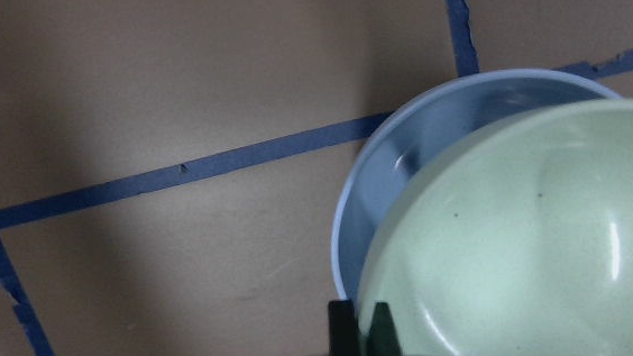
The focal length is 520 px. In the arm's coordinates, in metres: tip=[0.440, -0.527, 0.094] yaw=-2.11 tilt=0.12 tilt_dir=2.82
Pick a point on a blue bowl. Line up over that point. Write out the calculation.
Blue bowl: pixel (376, 180)
Where the gripper would land: (338, 218)
Offset right in the picture ≈ 0.017 m
Offset up in the picture ≈ 0.020 m
Picture right, in the arm's axes = (cos(yaw), sin(yaw)) = (cos(-2.11), sin(-2.11)) = (-0.513, -0.858)
Picture up, in the arm's axes = (-sin(yaw), cos(yaw)) = (0.858, -0.513)
Move = offset right × picture right + offset up × picture up = 0.017 × (-0.513, -0.858) + 0.020 × (0.858, -0.513) = (0.008, -0.025) m
Goal = tip + move = (0.440, -0.527) + (0.008, -0.025) = (0.448, -0.552) m
Distance to move = √(0.008² + (-0.025)²) = 0.026 m
Already lined up (within 0.02 m)? 0.026 ≥ 0.02, so no
